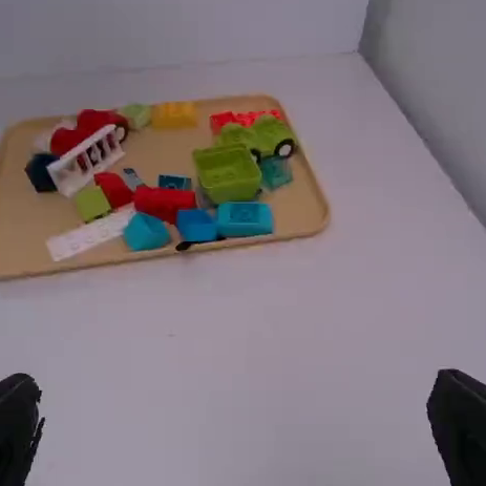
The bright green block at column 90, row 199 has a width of 31 millimetres.
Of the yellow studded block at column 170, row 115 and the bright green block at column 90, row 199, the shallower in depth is the bright green block.
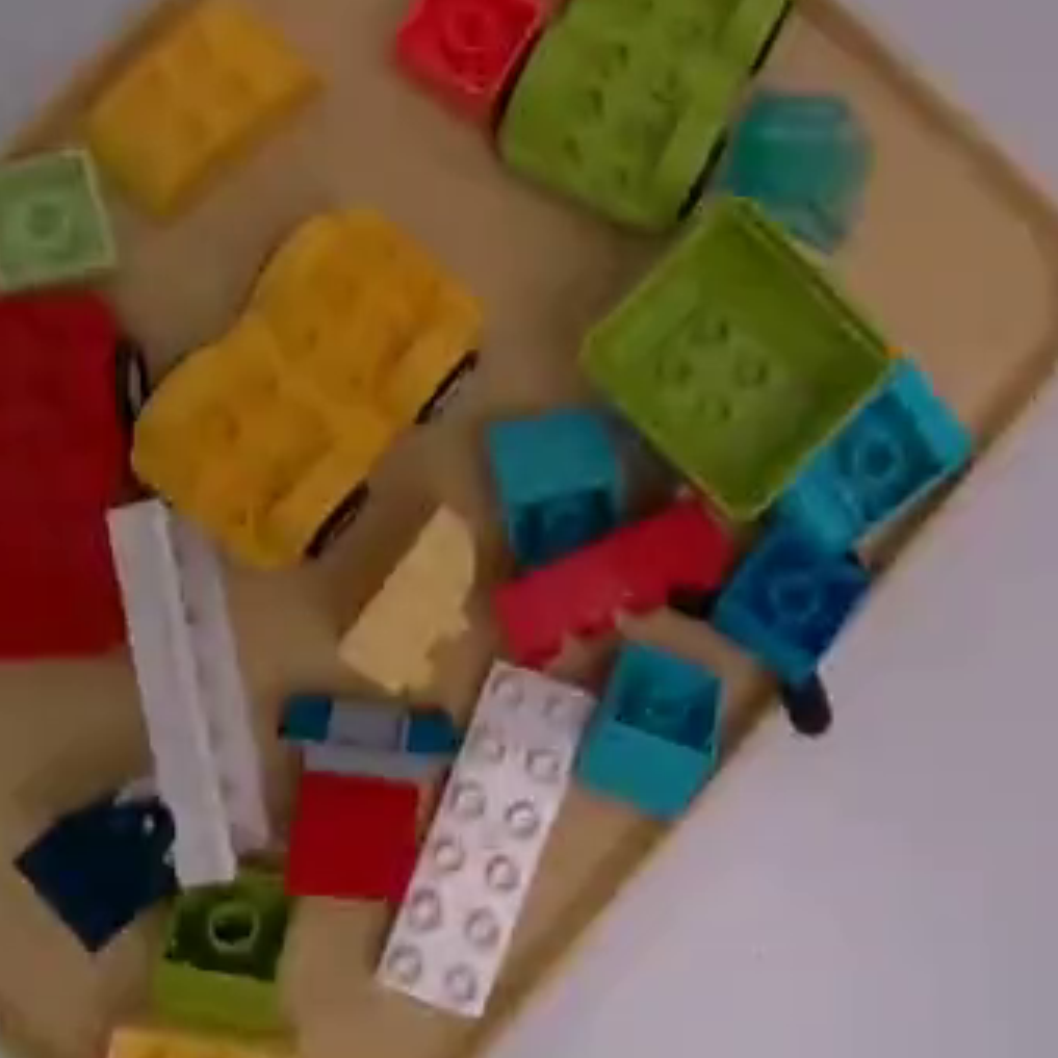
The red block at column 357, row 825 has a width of 34 millimetres.
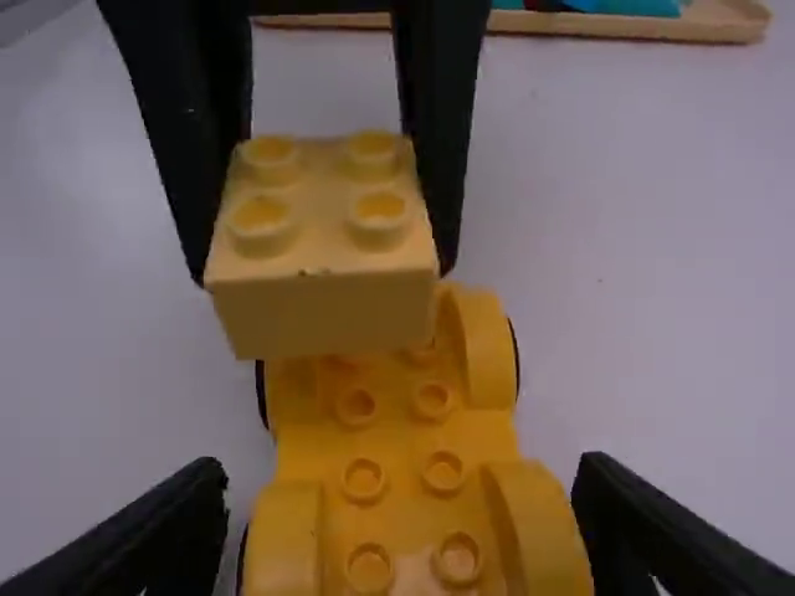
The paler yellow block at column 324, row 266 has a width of 32 millimetres.
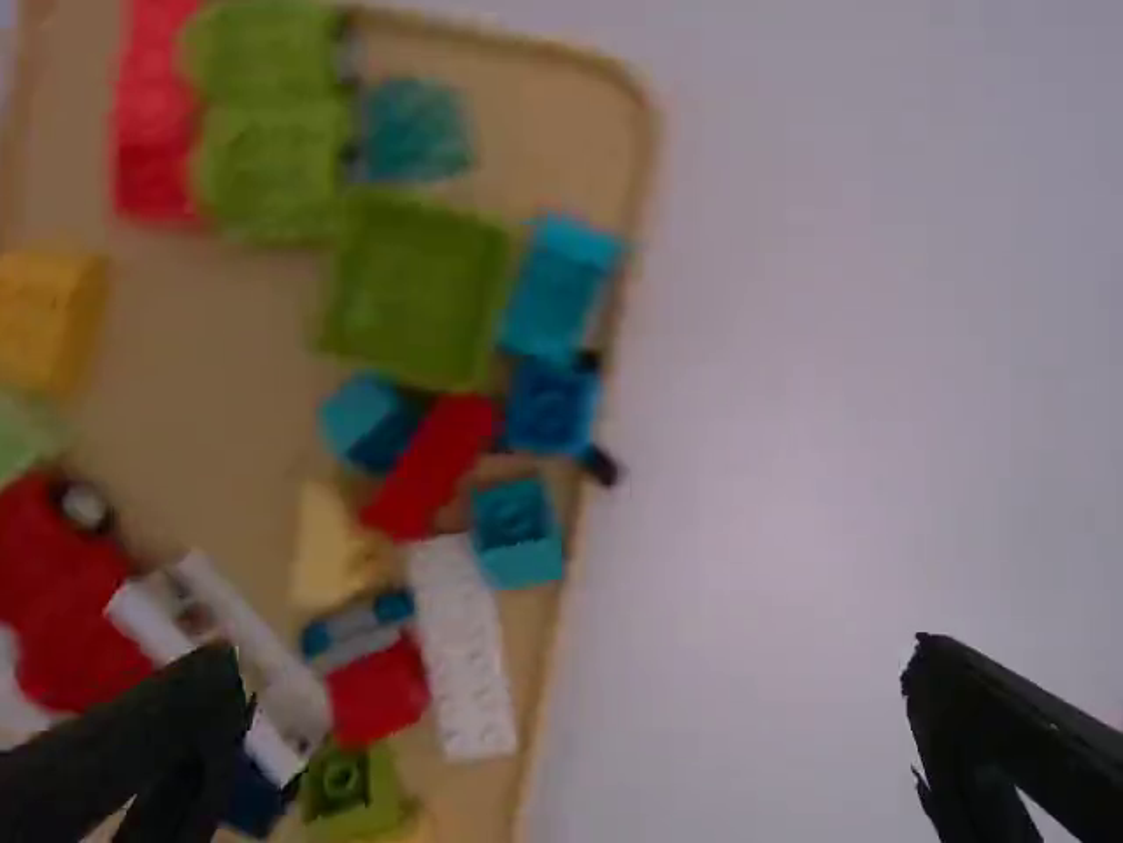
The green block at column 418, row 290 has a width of 63 millimetres.
